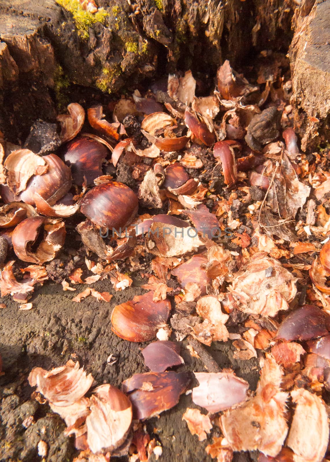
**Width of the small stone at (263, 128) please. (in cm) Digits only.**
1.8

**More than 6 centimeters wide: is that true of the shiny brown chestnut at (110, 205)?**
No.

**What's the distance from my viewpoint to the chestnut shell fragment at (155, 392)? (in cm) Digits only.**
11.8

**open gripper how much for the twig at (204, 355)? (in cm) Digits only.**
0.4

